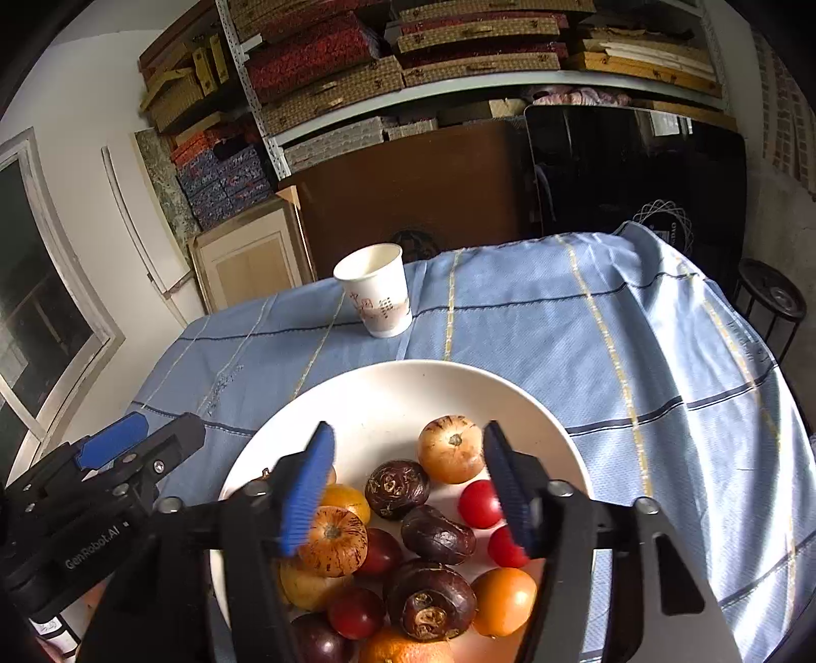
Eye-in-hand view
Operator: With equal real widths, which would appear wider in the image: the red tomato seen at x=480, y=507 or the paper cup?
Robot: the red tomato
Operator: Under the rule 'ignore the red fruit seen at x=383, y=556 unless it is the nearer of it and the paper cup to the lens', is the red fruit seen at x=383, y=556 ignored?
Robot: no
Operator: If this photo were rotated 180 degrees, which would then sit nearer the top edge, the paper cup or the red fruit seen at x=383, y=556?
Robot: the red fruit
